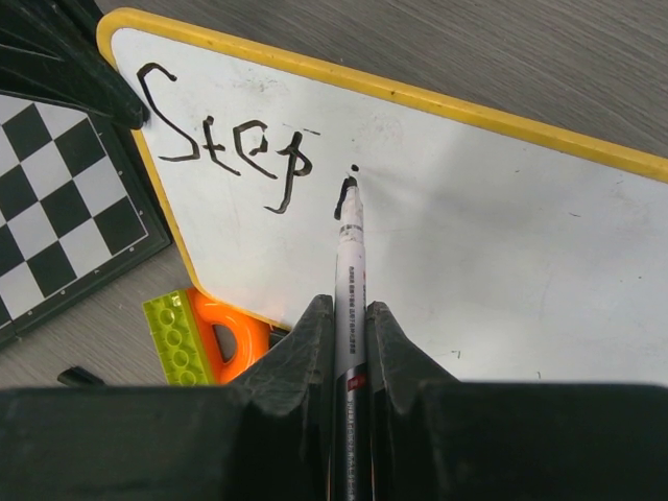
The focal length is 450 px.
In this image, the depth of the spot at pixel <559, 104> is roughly 31 cm.
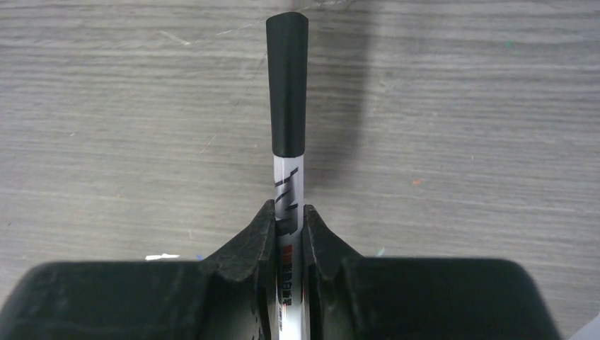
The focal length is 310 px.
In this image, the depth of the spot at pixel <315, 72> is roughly 12 cm.
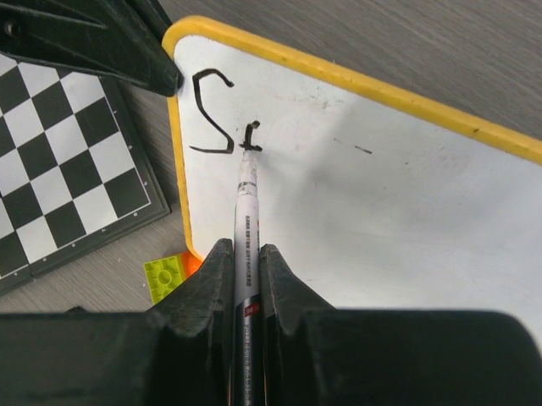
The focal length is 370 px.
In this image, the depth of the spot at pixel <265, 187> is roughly 19 cm.
